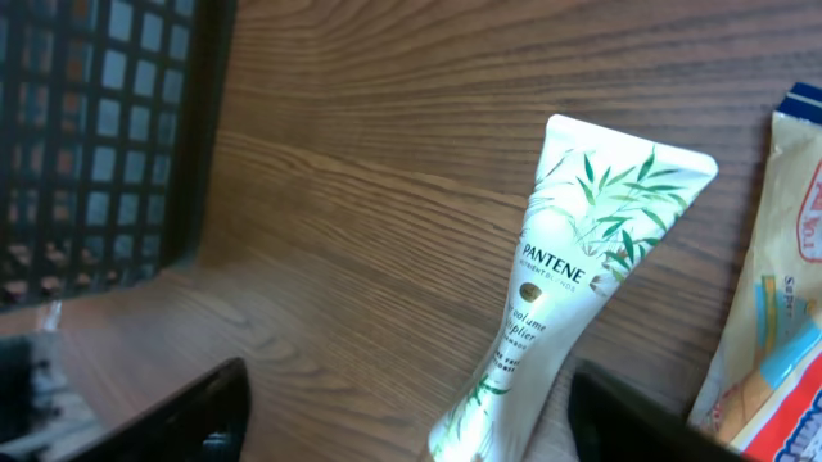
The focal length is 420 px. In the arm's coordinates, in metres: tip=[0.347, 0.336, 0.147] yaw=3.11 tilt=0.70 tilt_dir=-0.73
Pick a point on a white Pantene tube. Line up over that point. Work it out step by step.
White Pantene tube: at (620, 184)
Going straight down, the gripper lands at: (537, 308)
Gap right in the image ≈ 0.030 m
Gap up in the image ≈ 0.055 m
Image right, in the arm's axes = (cos(yaw), sin(yaw)) = (cos(3.11), sin(3.11)) = (-1.000, 0.032)
Image up, in the arm's axes = (-sin(yaw), cos(yaw)) = (-0.032, -1.000)
Move = gap right × image right + gap up × image up = 0.030 × (-1.000, 0.032) + 0.055 × (-0.032, -1.000) = (-0.032, -0.054) m
New position = tip + move = (0.347, 0.336) + (-0.032, -0.054) = (0.315, 0.282) m
Length of the move = √((-0.032)² + (-0.054)²) = 0.063 m
Already lined up (within 0.02 m)? 0.063 ≥ 0.02, so no
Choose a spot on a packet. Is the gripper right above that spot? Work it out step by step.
Packet: at (758, 410)
Going straight down, the gripper lands at: (537, 308)
Gap right in the image ≈ 0.073 m
Gap up in the image ≈ -0.017 m
Image right, in the arm's axes = (cos(yaw), sin(yaw)) = (cos(3.11), sin(3.11)) = (-1.000, 0.032)
Image up, in the arm's axes = (-sin(yaw), cos(yaw)) = (-0.032, -1.000)
Move = gap right × image right + gap up × image up = 0.073 × (-1.000, 0.032) + (-0.017) × (-0.032, -1.000) = (-0.072, 0.019) m
New position = tip + move = (0.347, 0.336) + (-0.072, 0.019) = (0.275, 0.355) m
Length of the move = √((-0.072)² + 0.019²) = 0.074 m
Lined up (within 0.02 m)? 0.074 ≥ 0.02, so no
